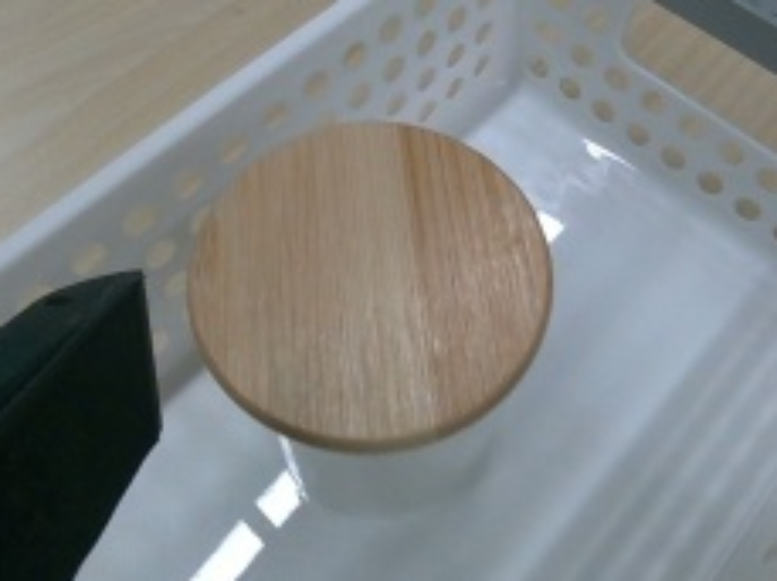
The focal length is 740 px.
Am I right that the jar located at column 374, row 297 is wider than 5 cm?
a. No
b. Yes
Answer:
b
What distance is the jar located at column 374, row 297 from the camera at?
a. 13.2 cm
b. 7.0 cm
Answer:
a
